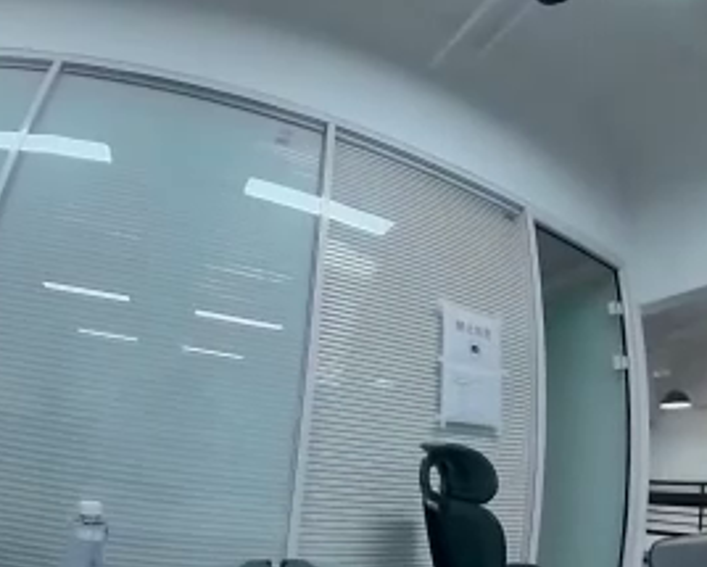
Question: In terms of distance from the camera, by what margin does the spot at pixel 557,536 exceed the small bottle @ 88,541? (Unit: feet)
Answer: 5.0 ft.

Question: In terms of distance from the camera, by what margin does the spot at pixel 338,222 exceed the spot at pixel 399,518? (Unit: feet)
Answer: 1.0 ft.

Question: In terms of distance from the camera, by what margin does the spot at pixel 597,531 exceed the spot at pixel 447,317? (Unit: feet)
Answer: 1.0 ft.

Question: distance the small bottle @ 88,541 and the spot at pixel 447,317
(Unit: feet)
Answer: Straight line: 4.6 ft.

